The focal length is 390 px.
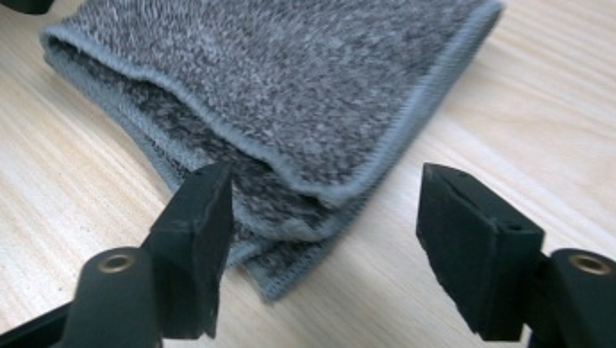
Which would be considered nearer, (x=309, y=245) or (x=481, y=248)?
(x=481, y=248)

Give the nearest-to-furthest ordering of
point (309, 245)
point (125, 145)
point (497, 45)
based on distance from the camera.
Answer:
point (309, 245) < point (125, 145) < point (497, 45)

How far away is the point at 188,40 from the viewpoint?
149mm

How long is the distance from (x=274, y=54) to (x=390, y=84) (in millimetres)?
45

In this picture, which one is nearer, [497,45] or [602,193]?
[602,193]

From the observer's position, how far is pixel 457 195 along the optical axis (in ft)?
0.270

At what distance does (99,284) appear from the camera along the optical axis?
6.0 cm

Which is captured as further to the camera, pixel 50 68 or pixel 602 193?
pixel 50 68

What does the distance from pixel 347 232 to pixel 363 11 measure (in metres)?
0.086

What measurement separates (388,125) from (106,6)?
124mm

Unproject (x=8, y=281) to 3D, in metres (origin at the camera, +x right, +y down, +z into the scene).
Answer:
(-0.102, 0.036, 0.127)

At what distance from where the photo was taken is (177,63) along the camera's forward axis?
142 millimetres

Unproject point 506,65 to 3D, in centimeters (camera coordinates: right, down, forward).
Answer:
(8.8, -4.8, 17.4)

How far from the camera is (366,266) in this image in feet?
0.432

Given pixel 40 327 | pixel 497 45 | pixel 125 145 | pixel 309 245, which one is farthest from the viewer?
pixel 497 45

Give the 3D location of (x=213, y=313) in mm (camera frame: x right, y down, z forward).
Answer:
(-19, 28, 77)

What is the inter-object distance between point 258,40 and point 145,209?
0.077 m

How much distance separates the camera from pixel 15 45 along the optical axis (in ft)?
0.582

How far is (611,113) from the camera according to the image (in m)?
0.162

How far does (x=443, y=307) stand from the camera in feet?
0.414

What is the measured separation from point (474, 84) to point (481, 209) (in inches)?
4.30

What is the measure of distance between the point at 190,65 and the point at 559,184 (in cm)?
14.4

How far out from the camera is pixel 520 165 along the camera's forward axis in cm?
15.0
